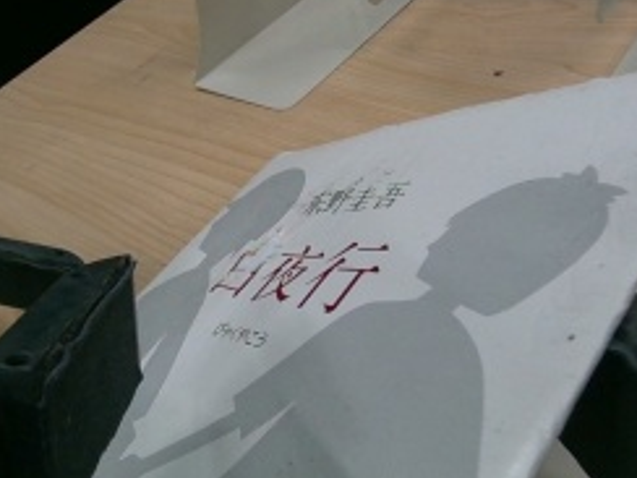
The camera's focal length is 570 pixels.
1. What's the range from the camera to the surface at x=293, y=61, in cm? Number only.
34.1
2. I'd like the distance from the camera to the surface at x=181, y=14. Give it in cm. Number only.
45.7
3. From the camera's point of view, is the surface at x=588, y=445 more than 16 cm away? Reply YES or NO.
NO
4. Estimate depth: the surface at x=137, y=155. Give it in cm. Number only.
32.5
